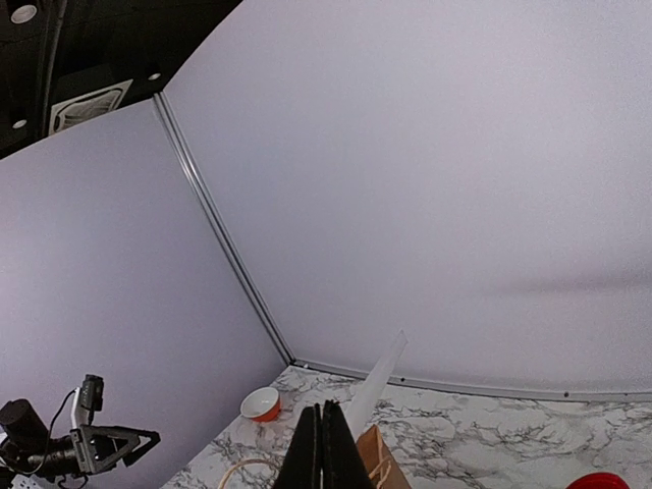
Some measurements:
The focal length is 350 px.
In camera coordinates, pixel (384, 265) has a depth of 713 mm.
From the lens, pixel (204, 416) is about 915 mm away.
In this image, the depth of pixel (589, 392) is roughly 506 mm.
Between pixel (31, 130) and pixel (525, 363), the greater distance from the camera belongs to pixel (31, 130).
